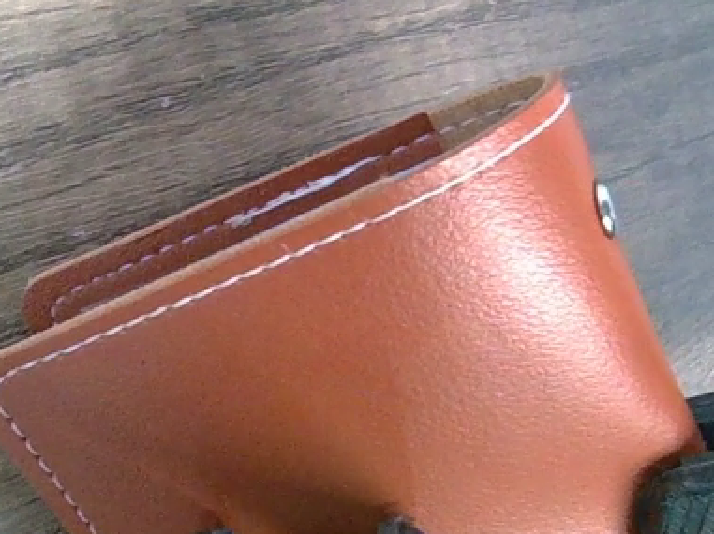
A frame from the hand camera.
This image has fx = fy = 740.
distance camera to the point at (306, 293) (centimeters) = 7.6
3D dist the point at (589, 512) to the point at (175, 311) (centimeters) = 5.6
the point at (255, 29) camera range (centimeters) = 11.4
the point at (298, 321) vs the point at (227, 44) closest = point at (298, 321)
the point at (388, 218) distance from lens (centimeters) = 7.4
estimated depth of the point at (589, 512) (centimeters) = 9.1
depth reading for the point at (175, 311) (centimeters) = 7.5
